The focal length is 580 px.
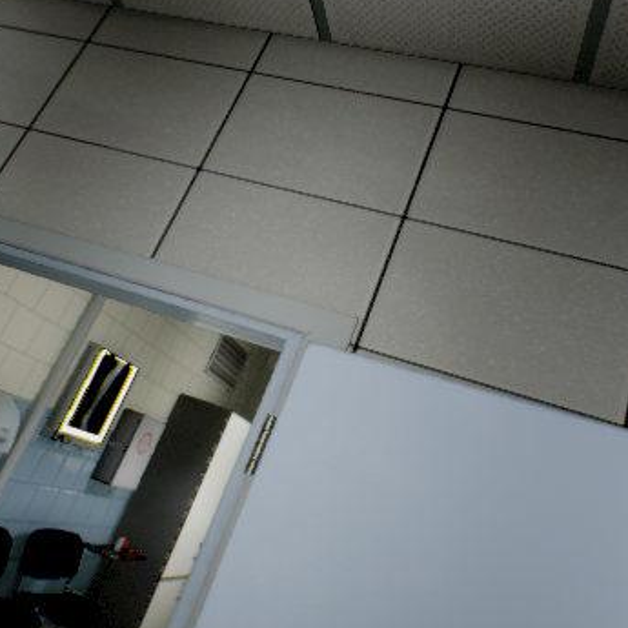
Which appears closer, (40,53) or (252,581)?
(252,581)

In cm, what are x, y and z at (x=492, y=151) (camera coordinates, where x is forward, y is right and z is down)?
(200, 64, -58)

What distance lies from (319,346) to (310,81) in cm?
116

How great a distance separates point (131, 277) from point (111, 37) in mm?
1244

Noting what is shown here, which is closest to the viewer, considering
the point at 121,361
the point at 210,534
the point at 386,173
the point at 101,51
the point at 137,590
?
the point at 210,534

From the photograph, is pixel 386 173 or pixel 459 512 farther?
pixel 386 173

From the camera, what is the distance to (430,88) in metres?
2.16

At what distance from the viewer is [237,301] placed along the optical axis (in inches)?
77.1

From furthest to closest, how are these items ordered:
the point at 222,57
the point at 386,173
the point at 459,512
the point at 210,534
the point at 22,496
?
the point at 22,496
the point at 222,57
the point at 386,173
the point at 210,534
the point at 459,512

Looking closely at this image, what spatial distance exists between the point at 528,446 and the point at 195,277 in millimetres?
1199

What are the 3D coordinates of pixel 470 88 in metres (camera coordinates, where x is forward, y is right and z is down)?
(2.12, 0.59, -0.85)

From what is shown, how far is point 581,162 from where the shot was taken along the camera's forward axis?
6.25ft

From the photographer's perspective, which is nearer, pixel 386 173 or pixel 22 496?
pixel 386 173

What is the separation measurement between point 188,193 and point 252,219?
0.94 ft

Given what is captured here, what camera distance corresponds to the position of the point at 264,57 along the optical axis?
2.39m

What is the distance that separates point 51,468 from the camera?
4383mm

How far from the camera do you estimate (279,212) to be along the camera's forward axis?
82.2 inches

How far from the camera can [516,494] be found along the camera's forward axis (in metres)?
1.43

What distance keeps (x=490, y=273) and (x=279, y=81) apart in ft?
3.86

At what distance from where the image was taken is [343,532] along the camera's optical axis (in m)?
1.52

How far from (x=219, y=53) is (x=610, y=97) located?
5.12 ft

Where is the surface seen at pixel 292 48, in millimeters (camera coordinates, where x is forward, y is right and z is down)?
(2378, -81, -1097)

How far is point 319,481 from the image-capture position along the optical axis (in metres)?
1.59
